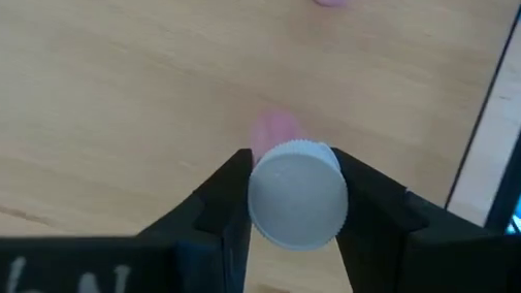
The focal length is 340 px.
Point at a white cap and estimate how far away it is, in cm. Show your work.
Location: (297, 198)
Endpoints: (298, 140), (298, 250)
Apparent span = 250 - 140 = 110 px
Real span: about 2.8 cm
Depth = focal length * real span / apparent span = 340 * 2.8 / 110 = 8.7 cm
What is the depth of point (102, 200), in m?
0.163
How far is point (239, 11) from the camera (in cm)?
16.1
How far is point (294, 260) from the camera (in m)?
0.172
